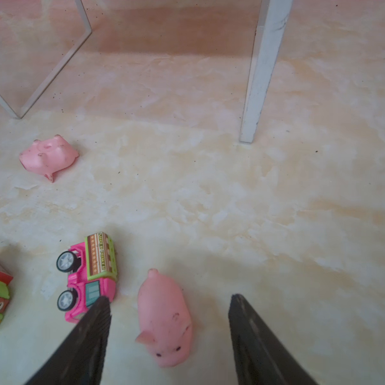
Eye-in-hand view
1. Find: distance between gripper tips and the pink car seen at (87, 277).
approximately 0.070 m
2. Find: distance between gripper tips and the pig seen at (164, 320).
approximately 0.044 m
